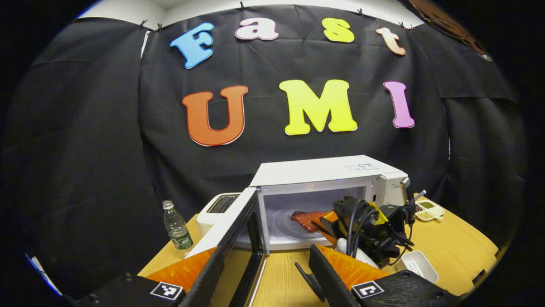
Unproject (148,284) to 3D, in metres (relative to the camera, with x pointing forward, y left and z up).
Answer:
(0.053, 0.069, -0.078)

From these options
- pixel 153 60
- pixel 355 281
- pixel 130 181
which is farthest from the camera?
pixel 153 60

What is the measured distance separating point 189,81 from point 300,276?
94.5cm

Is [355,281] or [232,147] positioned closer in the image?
[355,281]

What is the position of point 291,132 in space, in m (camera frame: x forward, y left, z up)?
(0.761, -0.082, 0.103)

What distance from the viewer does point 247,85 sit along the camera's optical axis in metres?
0.741

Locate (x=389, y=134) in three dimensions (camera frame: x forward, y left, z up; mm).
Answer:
(734, -565, 121)

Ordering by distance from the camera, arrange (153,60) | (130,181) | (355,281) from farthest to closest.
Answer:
(153,60) > (130,181) > (355,281)

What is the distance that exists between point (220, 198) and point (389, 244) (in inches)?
18.47

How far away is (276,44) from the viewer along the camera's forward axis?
73.0cm

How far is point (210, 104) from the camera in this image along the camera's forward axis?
731 millimetres

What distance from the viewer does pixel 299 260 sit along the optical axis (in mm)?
386

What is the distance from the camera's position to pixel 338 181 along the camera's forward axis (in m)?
0.372

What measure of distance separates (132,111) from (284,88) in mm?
715

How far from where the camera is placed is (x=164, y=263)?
0.357 m

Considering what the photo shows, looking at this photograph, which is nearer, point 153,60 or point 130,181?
point 130,181

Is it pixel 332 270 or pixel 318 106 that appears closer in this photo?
pixel 332 270

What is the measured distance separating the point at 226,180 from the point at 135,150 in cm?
45.9

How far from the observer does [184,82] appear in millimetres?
718

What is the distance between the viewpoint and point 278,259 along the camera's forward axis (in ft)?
1.310

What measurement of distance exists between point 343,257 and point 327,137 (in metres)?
0.707

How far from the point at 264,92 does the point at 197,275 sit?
0.774 meters

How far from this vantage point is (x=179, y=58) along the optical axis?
70.7 centimetres
